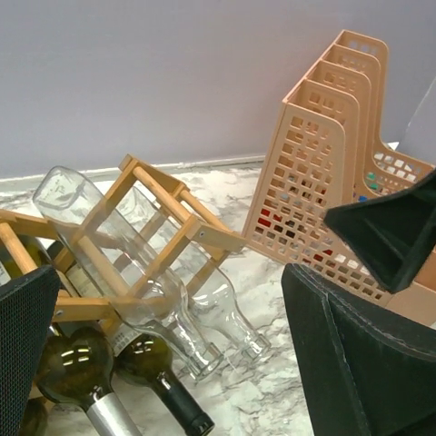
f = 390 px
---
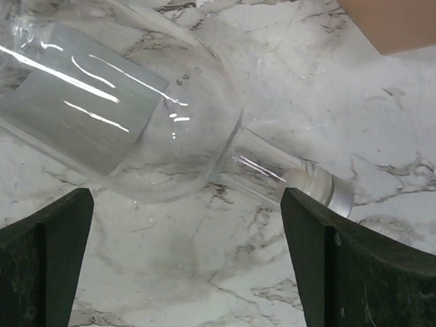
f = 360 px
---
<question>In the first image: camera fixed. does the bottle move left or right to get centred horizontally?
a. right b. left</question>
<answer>a. right</answer>
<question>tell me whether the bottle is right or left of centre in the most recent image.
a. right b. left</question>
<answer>b. left</answer>
